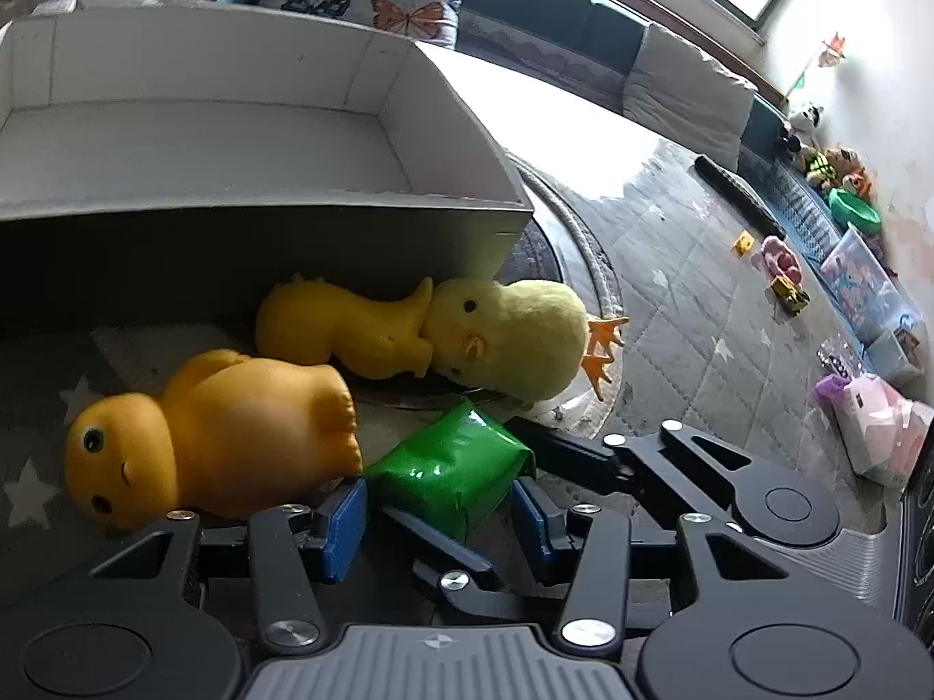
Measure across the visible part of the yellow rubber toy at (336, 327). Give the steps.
Physical span: about 6.6 cm
Edges: (255, 327), (421, 329)
Apparent span = sqrt((421 - 255)^2 + (329 - 327)^2) = 166 px
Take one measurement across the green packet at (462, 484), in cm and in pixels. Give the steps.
Physical span: about 4.0 cm
Edges: (413, 434), (490, 512)
Apparent span = sqrt((490 - 413)^2 + (512 - 434)^2) = 110 px
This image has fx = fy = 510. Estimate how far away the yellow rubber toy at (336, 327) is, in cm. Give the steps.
Depth = focal length * physical span / apparent span = 510 * 6.6 / 166 = 20.3 cm
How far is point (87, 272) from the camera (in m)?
0.144
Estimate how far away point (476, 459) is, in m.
0.174
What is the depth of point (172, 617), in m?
0.058
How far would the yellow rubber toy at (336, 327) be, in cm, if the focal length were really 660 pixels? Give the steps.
Depth = focal length * physical span / apparent span = 660 * 6.6 / 166 = 26.2 cm
